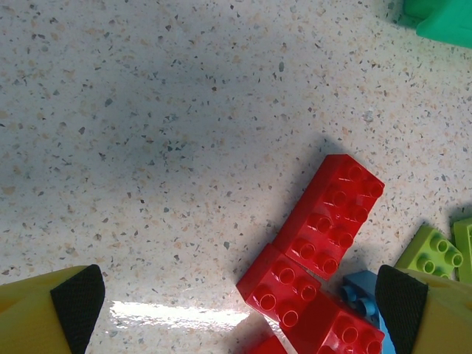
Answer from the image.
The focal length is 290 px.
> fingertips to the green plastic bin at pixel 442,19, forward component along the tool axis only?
4.0 inches
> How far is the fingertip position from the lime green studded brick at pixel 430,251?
6.0 inches
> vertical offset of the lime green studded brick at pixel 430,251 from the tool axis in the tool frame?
2.1 inches down
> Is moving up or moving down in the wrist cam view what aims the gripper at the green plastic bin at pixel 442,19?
Up
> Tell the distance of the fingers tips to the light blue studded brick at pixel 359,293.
4.1 inches
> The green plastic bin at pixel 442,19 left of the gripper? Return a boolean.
False
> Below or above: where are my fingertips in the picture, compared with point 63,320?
Above
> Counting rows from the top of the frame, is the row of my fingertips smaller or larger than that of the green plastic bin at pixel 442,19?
Larger
